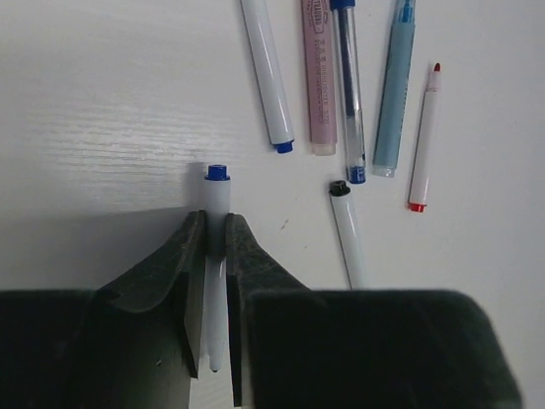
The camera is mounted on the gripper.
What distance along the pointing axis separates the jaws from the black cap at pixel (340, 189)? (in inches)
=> 1.2 inches
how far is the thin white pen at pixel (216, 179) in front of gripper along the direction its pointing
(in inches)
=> 0.3 inches
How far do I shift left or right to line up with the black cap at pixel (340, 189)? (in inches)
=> Right: 2.3 inches
